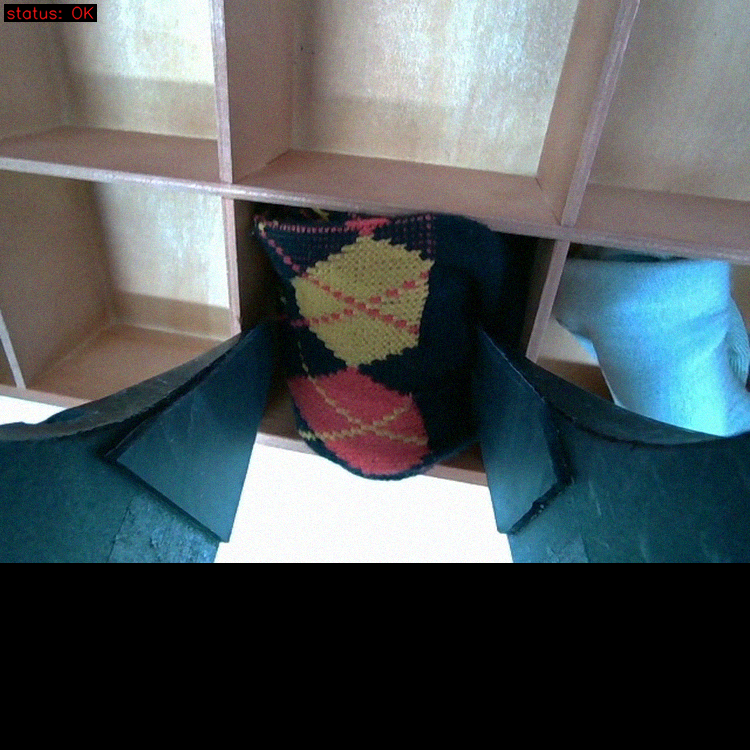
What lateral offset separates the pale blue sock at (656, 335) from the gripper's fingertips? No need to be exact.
right: 3 inches
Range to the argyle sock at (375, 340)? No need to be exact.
~5 inches
